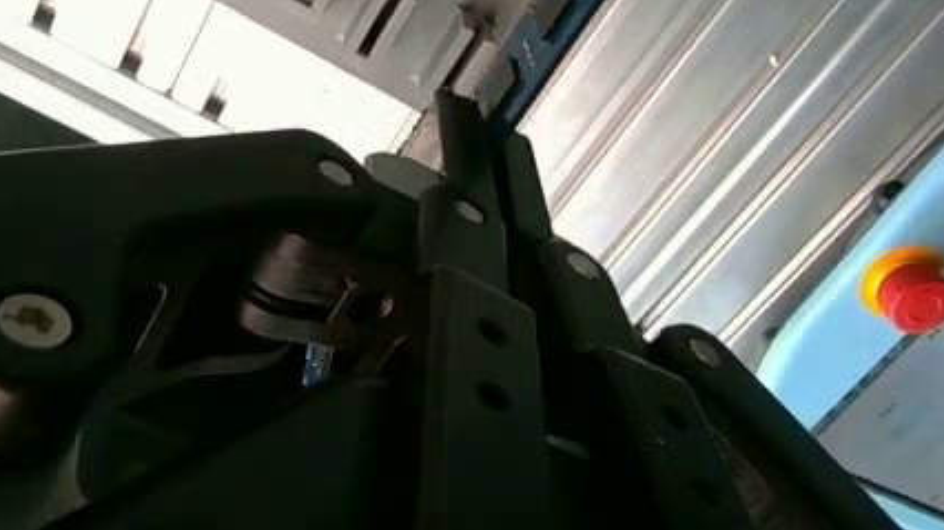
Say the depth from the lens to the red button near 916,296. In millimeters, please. 363 millimeters.
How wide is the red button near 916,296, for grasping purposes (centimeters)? 3 centimeters.
